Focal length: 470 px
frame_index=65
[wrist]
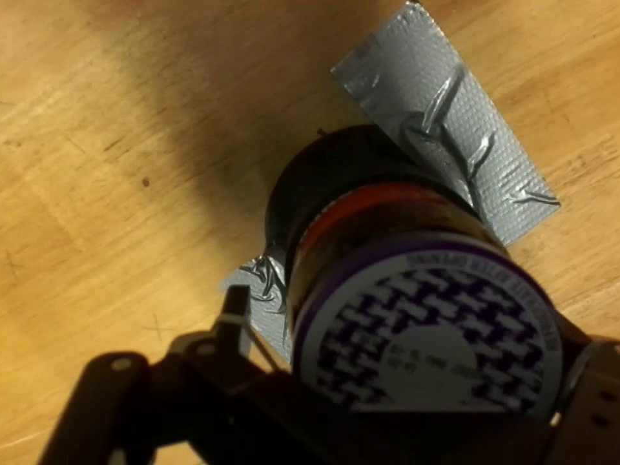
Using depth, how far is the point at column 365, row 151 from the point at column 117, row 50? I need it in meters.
0.124
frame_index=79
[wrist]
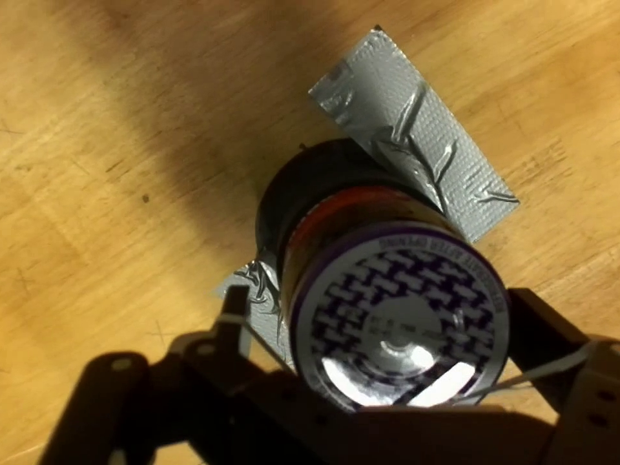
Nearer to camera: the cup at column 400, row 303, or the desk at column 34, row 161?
cup
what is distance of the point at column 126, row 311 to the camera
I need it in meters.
0.279
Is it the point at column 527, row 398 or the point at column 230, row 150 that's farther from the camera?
point at column 527, row 398
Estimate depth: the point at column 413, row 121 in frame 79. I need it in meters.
0.252
